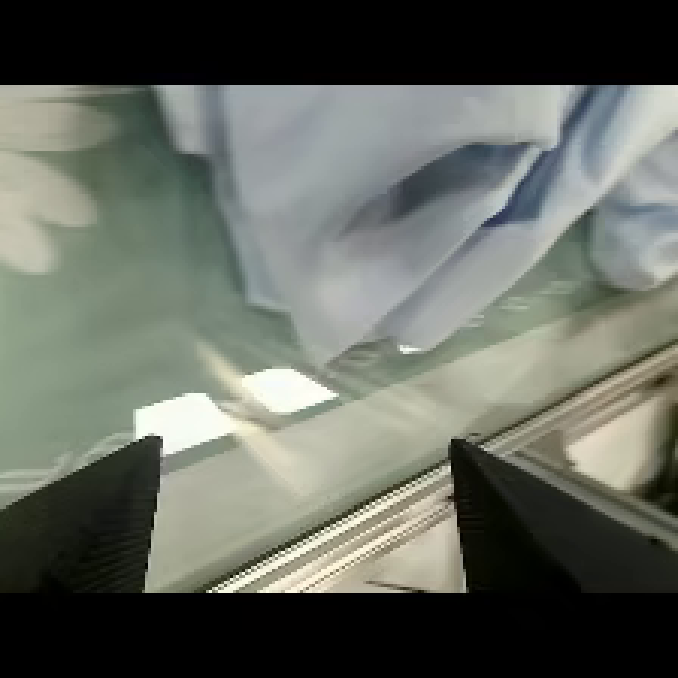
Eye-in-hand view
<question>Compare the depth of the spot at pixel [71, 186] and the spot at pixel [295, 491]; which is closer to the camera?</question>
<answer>The spot at pixel [71, 186]</answer>
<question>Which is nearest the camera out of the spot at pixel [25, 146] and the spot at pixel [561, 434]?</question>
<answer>The spot at pixel [25, 146]</answer>
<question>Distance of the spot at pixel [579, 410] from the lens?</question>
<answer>Approximately 43.1 cm</answer>
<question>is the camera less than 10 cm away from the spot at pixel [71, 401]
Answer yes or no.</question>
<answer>No</answer>
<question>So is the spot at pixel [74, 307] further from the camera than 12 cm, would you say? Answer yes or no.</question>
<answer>Yes</answer>
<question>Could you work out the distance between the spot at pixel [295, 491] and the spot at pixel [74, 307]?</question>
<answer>Approximately 12.6 cm</answer>
